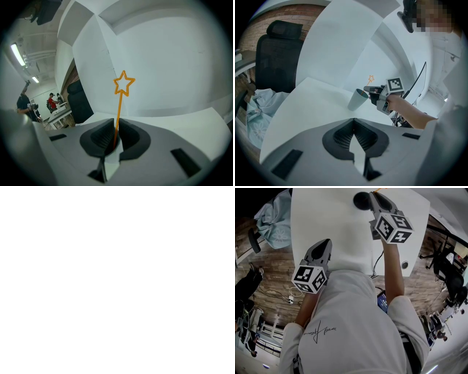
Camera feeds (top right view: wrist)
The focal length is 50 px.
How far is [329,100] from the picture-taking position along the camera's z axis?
11.18 inches

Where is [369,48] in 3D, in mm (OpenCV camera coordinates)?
(179, -461, 474)

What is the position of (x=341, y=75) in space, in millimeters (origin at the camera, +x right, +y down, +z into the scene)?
(-81, -129, 407)

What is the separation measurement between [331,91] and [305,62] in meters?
0.290

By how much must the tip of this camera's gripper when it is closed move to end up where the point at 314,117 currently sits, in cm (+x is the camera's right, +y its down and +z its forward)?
(-14.7, 4.0, 6.1)

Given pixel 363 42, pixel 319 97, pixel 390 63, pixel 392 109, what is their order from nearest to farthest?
pixel 392 109, pixel 319 97, pixel 363 42, pixel 390 63

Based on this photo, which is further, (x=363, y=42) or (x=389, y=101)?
(x=363, y=42)

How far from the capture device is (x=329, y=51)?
0.296 m

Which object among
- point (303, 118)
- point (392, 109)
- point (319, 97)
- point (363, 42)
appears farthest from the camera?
point (363, 42)

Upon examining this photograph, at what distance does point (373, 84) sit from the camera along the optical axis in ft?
2.421

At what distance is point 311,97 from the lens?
23.0 centimetres

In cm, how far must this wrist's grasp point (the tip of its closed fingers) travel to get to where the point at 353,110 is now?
20.3

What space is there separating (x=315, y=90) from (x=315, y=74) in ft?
0.501

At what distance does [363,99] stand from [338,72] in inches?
10.74

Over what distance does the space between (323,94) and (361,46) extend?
0.402 meters

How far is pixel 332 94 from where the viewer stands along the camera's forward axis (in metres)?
0.340

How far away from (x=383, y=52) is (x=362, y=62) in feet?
0.993

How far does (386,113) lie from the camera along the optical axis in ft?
0.648

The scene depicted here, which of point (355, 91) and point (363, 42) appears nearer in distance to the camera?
point (355, 91)

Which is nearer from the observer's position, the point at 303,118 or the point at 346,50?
the point at 303,118

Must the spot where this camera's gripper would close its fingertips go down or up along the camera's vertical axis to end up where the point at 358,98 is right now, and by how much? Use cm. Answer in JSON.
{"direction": "up", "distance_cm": 2.4}

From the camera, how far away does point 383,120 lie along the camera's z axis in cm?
38.4

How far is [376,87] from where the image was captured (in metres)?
0.238

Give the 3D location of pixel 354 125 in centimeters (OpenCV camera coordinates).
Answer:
(0.4, 6.5, 9.8)

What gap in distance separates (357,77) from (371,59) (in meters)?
0.260

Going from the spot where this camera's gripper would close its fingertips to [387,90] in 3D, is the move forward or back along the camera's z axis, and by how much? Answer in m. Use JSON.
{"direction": "forward", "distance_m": 0.078}

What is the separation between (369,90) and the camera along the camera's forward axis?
267mm
